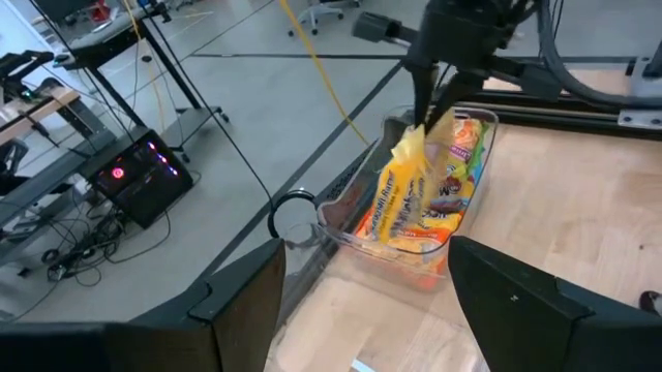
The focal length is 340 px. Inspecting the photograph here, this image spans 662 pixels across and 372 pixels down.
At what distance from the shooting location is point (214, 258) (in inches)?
71.05

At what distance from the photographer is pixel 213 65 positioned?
417.4 centimetres

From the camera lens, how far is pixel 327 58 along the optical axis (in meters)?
3.225

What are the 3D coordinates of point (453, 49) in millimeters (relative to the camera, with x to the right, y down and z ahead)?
(90, -106, 251)

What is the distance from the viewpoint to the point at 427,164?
0.342 m

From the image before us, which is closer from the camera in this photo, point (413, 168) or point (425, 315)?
point (413, 168)

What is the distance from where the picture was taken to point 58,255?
229.3 cm

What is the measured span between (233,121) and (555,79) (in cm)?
291.0

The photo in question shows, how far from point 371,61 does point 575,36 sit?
1456 millimetres

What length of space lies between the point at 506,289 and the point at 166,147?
2483 mm

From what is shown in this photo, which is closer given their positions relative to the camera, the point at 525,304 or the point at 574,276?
the point at 525,304

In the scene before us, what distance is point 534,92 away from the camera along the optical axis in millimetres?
264

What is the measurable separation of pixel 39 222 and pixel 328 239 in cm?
257.6

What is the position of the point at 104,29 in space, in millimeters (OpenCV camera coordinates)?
(-1504, -1052, 2178)

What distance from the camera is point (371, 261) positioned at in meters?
0.475

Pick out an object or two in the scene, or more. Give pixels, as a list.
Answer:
- clear bin [465, 221]

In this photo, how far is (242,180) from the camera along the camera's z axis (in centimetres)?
225.1
